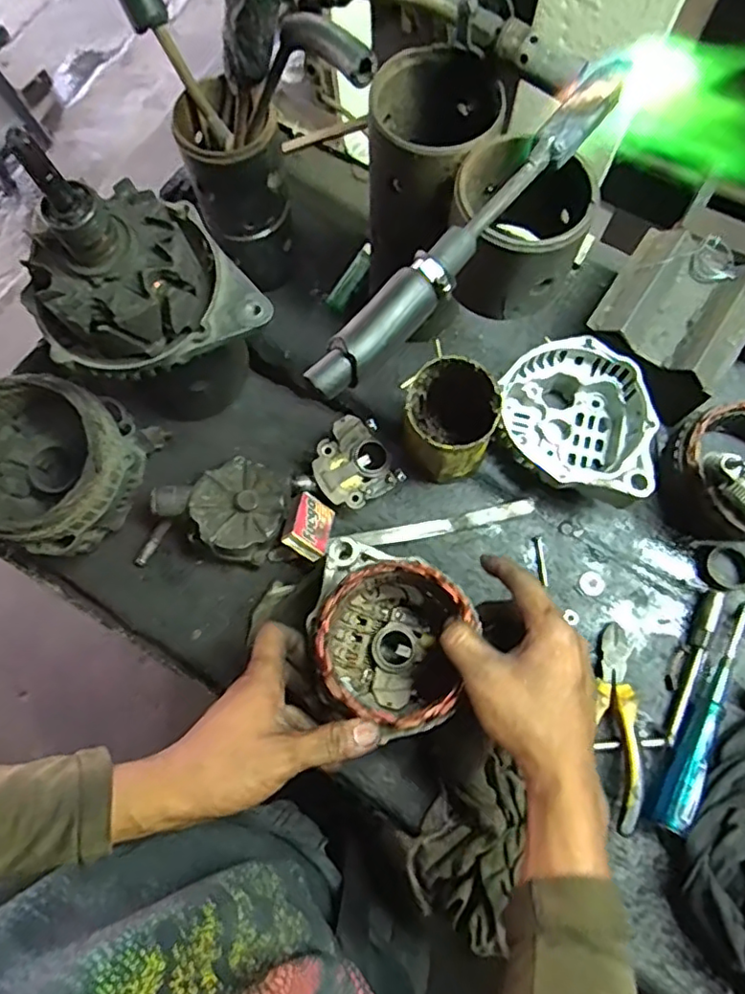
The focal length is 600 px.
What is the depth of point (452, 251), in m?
0.339
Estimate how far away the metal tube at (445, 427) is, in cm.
50.3
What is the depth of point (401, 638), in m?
0.411
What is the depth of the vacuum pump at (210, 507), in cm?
53.0
